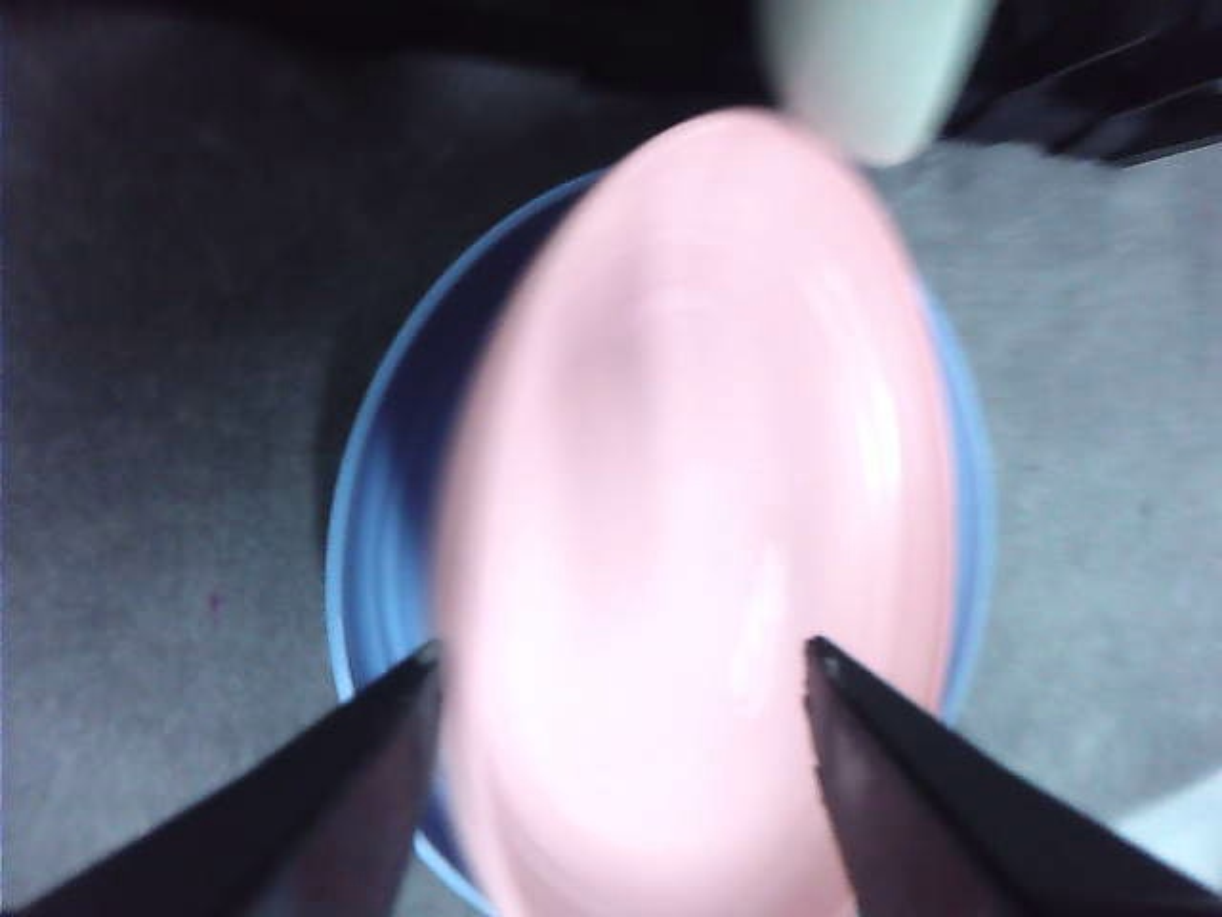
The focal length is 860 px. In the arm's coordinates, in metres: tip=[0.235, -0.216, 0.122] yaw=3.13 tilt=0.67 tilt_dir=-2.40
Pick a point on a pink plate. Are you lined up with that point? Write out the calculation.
Pink plate: at (697, 478)
Spot straight below the gripper: (508, 634)
Error right in the picture ~ 0.062 m
Error up in the picture ~ 0.032 m
Picture right, in the arm's axes = (cos(yaw), sin(yaw)) = (cos(3.13), sin(3.13)) = (-1.000, 0.012)
Picture up, in the arm's axes = (-sin(yaw), cos(yaw)) = (-0.012, -1.000)
Move = error right * picture right + error up * picture up = 0.062 * (-1.000, 0.012) + 0.032 * (-0.012, -1.000) = (-0.062, -0.031) m
Target = tip + move = (0.235, -0.216) + (-0.062, -0.031) = (0.173, -0.247) m
Length of the move = sqrt((-0.062)**2 + (-0.031)**2) = 0.069 m
Lined up (within 0.02 m)? 0.069 >= 0.02, so no
